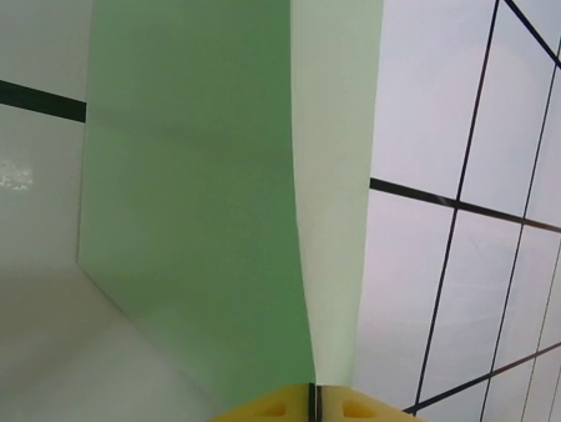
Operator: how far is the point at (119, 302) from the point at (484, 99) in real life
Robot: 7.6 in
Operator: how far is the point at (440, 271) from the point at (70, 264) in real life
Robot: 6.8 in
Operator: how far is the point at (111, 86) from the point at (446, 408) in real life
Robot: 9.5 in
